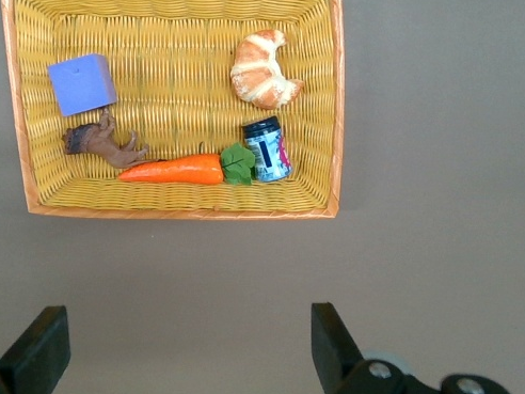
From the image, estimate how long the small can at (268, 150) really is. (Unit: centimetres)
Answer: 8 cm end to end.
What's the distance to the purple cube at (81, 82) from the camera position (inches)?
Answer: Its depth is about 19 in.
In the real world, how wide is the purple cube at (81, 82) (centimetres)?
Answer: I'd say 7 cm.
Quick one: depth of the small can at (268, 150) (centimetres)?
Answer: The small can at (268, 150) sits about 51 cm away.
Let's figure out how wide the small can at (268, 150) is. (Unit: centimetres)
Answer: It measures about 4 cm.
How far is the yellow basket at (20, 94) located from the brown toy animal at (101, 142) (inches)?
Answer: The distance is about 4 in.
